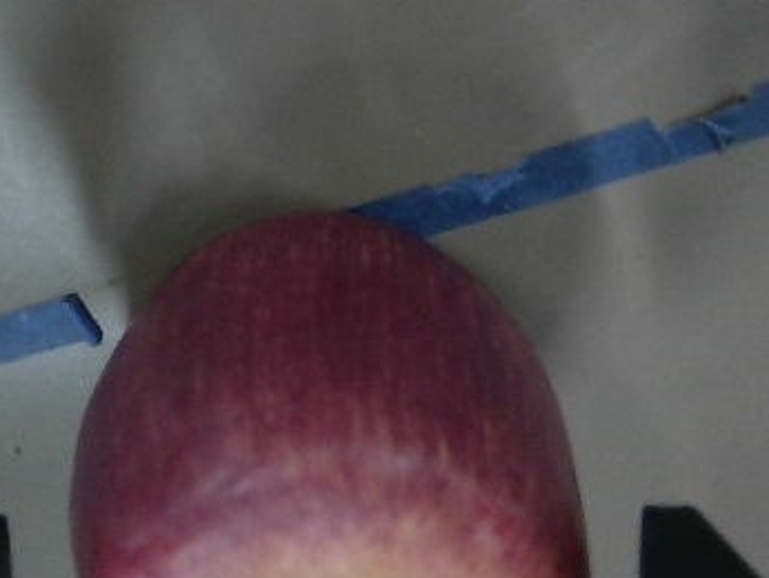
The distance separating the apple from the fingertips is 4.8 centimeters.
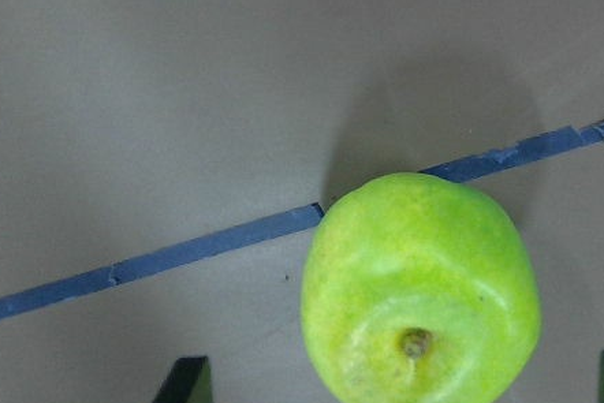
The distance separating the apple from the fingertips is 2.7 centimeters.
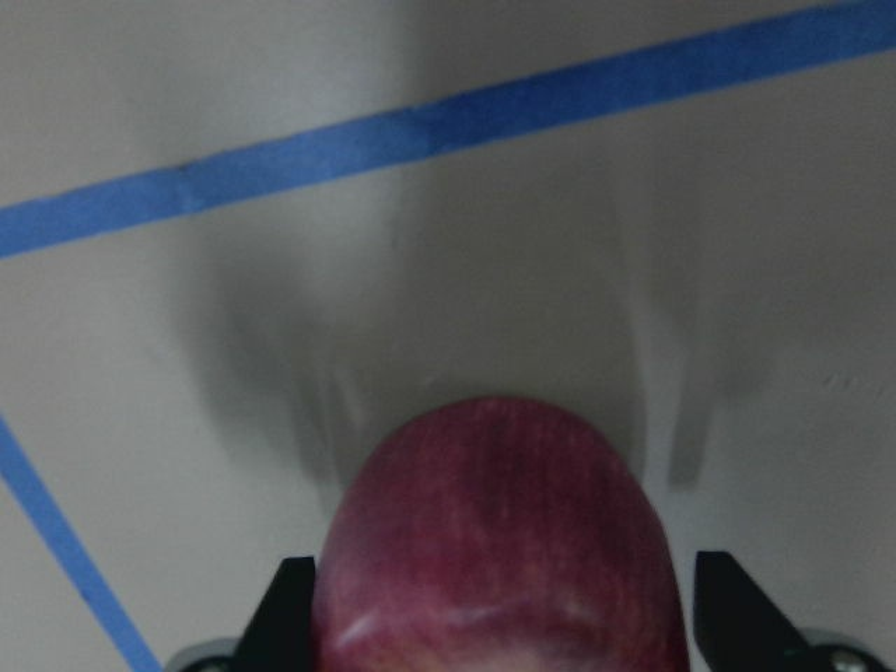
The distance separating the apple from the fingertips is 5.0 centimeters.
